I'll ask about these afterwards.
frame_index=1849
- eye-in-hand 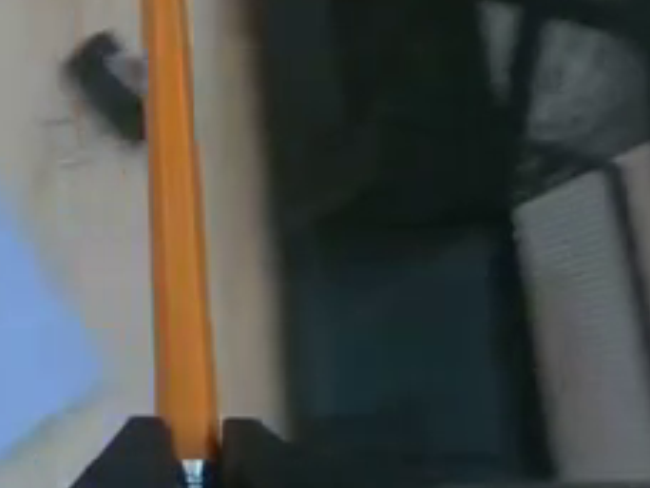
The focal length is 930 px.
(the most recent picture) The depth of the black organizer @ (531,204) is 348 mm.
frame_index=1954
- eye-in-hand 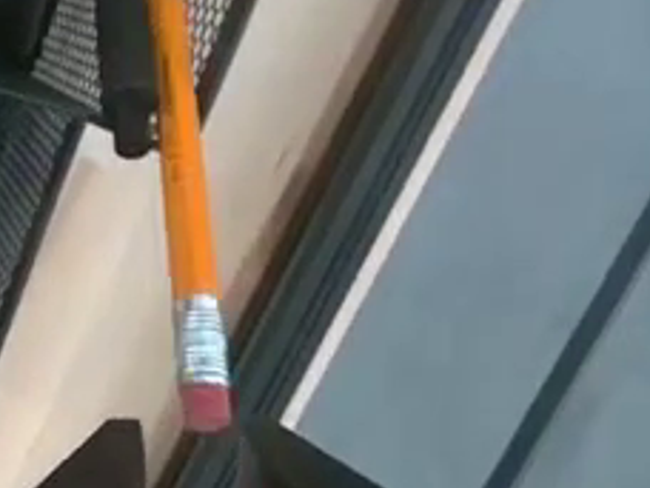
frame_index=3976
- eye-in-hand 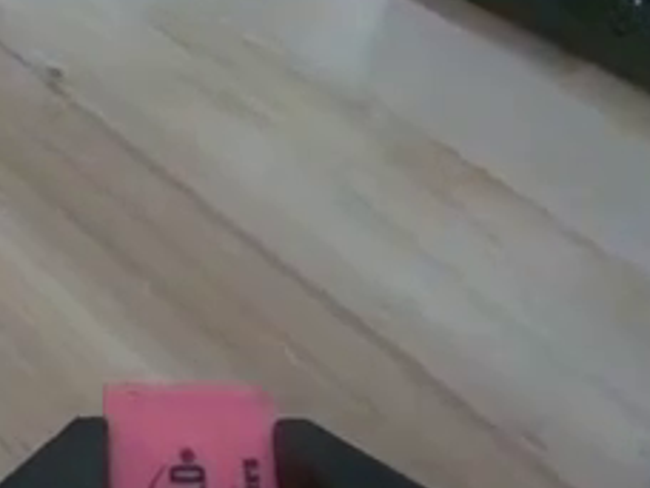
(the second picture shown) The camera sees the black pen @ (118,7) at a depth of 156 mm.
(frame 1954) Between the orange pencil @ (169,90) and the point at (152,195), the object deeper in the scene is the point at (152,195).
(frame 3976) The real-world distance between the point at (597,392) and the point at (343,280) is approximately 42 mm.
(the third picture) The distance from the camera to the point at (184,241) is 151 mm.
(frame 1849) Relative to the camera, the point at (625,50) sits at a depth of 267 mm.
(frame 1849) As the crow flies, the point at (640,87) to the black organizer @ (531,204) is 76 mm.
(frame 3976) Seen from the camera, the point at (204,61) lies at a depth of 191 mm.
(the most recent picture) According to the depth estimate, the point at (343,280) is 156 mm from the camera.
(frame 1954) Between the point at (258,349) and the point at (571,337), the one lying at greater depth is the point at (571,337).
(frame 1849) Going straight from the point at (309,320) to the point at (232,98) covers 76 mm.
